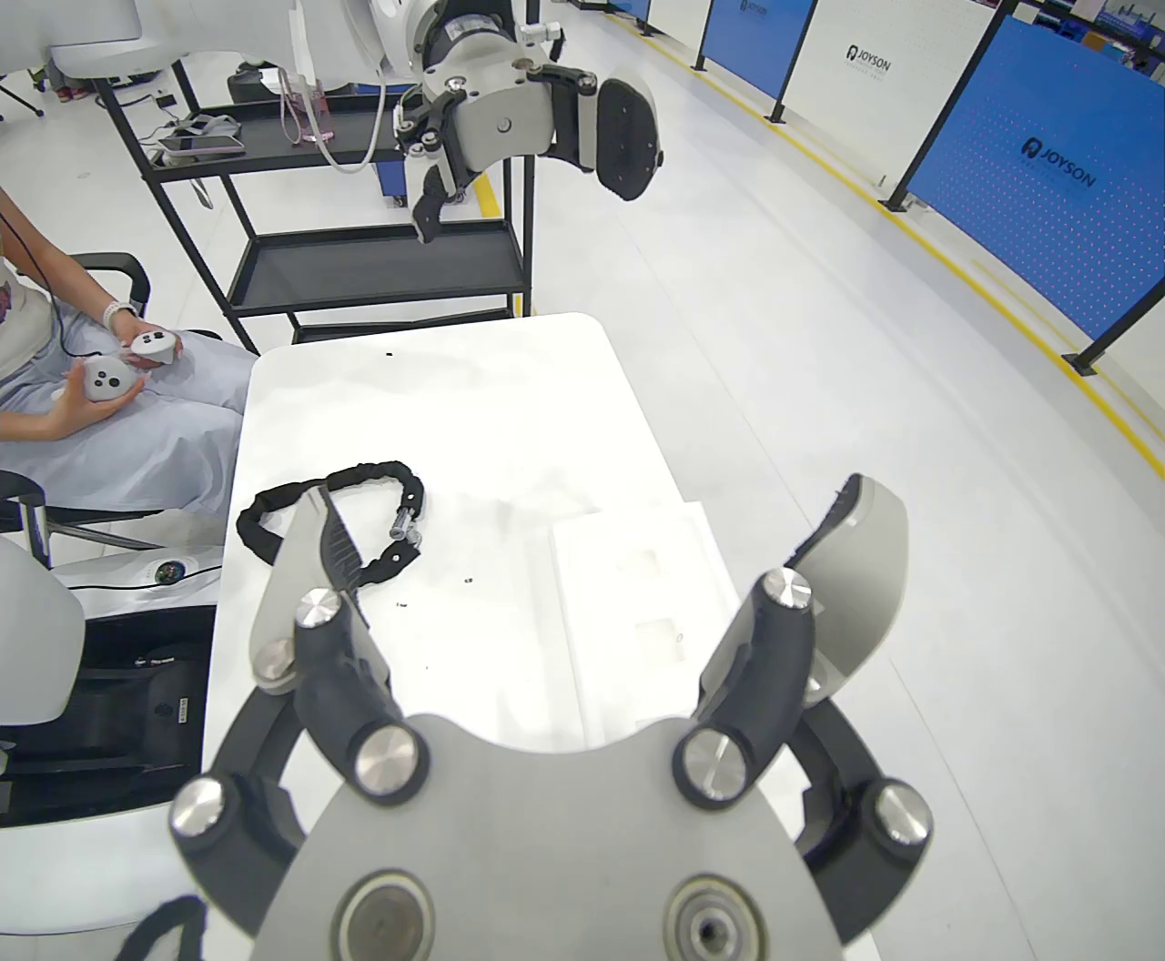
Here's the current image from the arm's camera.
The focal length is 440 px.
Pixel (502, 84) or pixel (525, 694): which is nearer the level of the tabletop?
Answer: pixel (525, 694)
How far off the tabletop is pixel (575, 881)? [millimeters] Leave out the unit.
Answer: 463
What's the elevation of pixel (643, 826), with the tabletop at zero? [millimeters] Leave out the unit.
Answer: 462
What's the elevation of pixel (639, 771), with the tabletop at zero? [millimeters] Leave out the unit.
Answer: 458
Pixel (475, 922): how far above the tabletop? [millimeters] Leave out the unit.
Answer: 464
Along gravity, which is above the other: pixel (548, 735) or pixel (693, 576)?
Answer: pixel (693, 576)
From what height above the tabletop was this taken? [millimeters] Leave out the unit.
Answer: 526
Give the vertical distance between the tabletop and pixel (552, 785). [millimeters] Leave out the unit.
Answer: 459
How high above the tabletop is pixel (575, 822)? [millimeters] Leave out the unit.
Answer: 461
